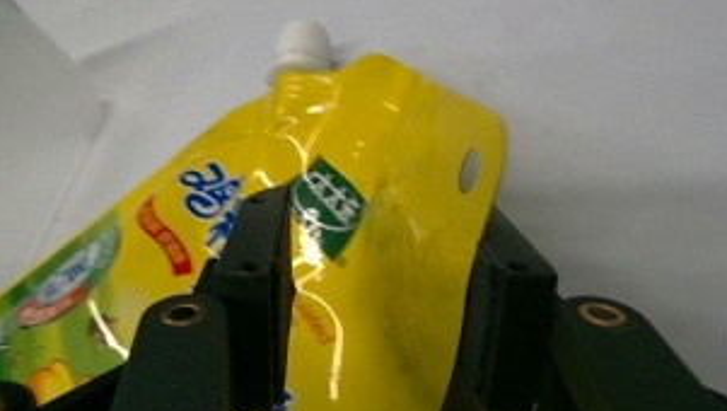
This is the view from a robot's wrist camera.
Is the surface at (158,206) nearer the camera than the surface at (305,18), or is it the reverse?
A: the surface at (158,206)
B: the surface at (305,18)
A: the surface at (158,206)
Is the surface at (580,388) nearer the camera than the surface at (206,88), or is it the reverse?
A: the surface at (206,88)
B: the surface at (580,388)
B: the surface at (580,388)
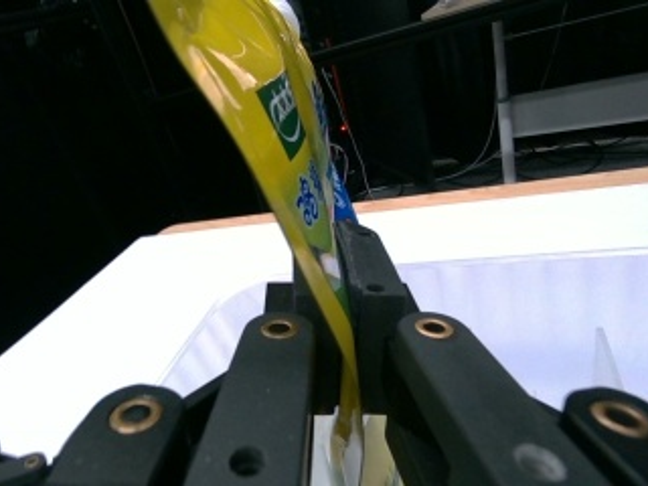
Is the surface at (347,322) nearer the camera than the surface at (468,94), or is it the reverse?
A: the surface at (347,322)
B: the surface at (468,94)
A: the surface at (347,322)
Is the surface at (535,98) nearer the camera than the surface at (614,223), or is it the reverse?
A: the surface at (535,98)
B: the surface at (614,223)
B: the surface at (614,223)
